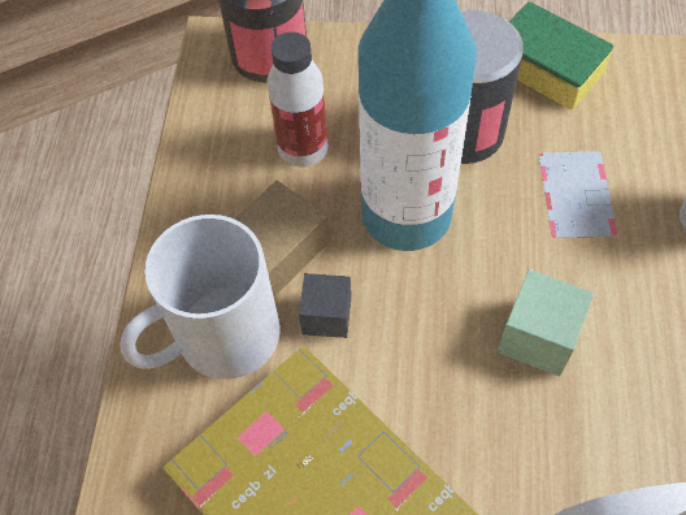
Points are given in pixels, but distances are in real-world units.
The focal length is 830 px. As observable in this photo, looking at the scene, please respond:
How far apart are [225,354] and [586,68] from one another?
39.9 cm

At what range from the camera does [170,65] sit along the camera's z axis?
1.779 meters

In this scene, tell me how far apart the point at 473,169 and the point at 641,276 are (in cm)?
16.5

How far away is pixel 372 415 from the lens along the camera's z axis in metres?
0.572

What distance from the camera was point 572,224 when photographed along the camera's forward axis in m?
0.683

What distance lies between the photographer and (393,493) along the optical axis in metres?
0.544

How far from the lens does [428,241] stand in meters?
0.669

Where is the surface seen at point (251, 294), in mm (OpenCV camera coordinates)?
(-60, 24, 542)

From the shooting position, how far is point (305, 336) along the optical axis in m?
0.641

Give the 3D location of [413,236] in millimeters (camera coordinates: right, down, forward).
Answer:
(56, -17, 657)

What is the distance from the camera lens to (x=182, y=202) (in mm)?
708

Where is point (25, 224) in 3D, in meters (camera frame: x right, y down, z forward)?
(-0.604, -0.062, 1.590)

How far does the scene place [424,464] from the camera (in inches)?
21.77

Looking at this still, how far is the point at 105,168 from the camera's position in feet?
5.414

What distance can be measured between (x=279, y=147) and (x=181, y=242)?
0.165 m
